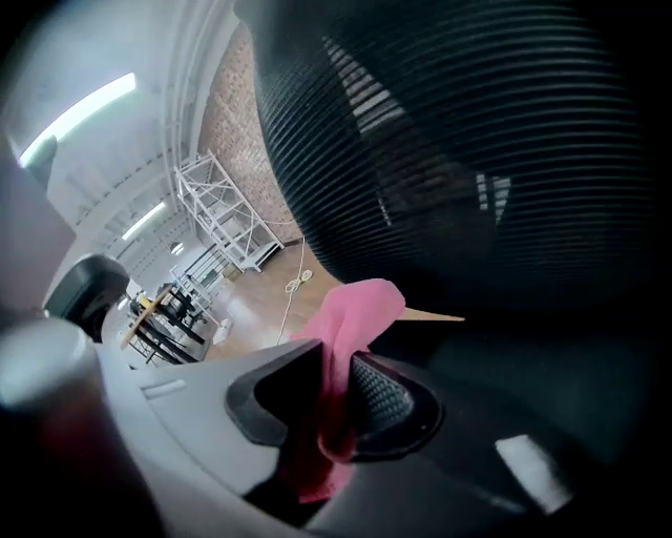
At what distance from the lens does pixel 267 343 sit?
97.0 cm

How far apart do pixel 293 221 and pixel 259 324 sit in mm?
1281

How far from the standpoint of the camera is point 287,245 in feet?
7.868

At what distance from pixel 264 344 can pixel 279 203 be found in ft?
5.097

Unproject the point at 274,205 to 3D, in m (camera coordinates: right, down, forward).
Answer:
(-0.816, -0.758, 1.864)

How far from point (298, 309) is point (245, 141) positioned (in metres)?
1.804

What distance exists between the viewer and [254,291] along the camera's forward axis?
177.2 cm

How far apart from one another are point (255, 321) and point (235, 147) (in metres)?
1.927

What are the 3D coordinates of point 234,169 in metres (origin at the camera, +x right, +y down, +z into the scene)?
(-1.380, -1.265, 1.689)

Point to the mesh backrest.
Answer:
(474, 158)

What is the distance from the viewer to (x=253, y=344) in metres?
1.031

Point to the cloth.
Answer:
[352, 314]

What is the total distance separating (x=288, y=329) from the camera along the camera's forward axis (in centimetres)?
97.2

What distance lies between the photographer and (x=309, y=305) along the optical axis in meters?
1.048

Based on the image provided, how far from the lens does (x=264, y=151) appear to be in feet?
4.323

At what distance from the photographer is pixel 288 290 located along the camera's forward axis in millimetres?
1347
